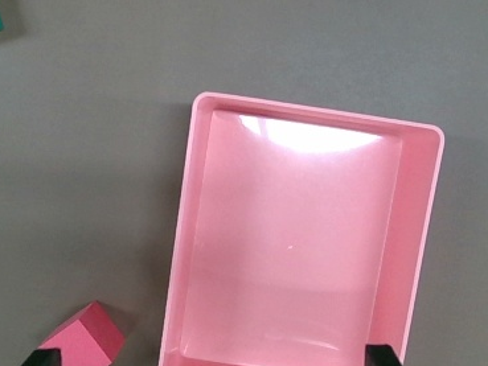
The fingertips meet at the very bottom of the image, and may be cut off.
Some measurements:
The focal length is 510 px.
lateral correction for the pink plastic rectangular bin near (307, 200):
Right
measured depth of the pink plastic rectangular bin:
58.4 centimetres
